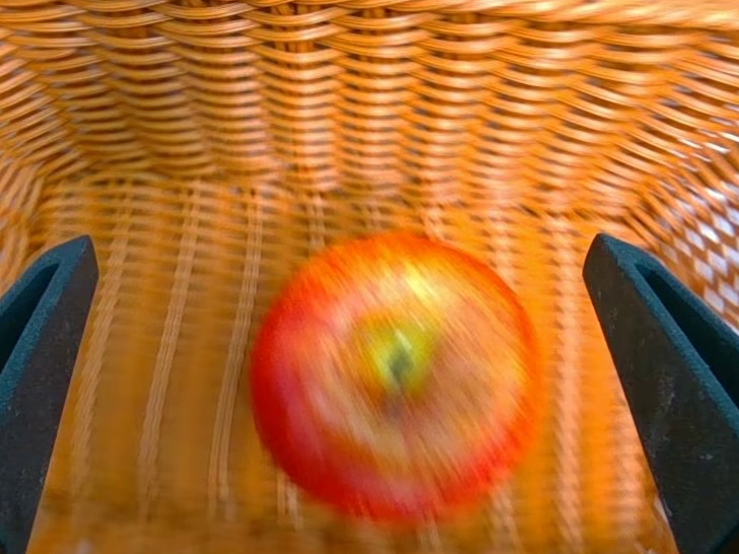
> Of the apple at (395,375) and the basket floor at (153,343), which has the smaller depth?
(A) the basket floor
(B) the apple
B
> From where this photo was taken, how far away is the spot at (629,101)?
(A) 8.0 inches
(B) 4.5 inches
A
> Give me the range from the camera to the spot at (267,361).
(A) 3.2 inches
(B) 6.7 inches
B
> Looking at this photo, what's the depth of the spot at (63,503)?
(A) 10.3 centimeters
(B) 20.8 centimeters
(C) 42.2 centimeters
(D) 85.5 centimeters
B
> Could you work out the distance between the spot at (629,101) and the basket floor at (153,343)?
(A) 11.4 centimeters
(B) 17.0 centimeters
B
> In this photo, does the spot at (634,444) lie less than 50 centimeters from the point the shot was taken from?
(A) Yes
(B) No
A
